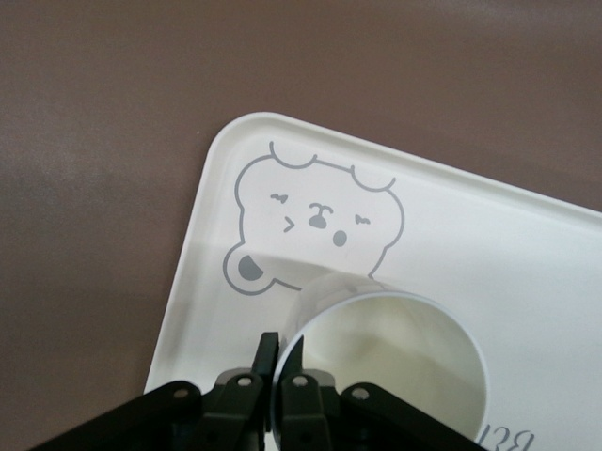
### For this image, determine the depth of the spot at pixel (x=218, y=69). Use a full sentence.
The distance from the camera to the spot at pixel (x=218, y=69) is 210 mm.

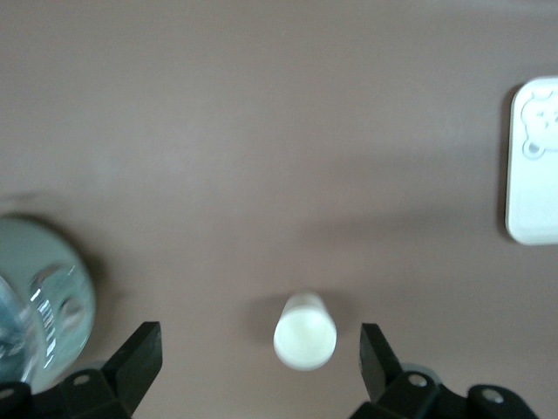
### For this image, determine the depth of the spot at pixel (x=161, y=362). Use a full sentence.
The distance from the camera to the spot at pixel (x=161, y=362) is 153 mm.

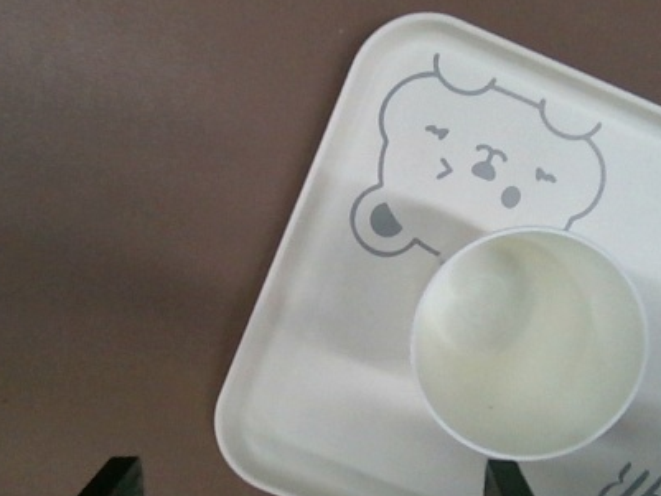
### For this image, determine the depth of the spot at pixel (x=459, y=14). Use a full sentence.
The distance from the camera to the spot at pixel (x=459, y=14) is 273 mm.

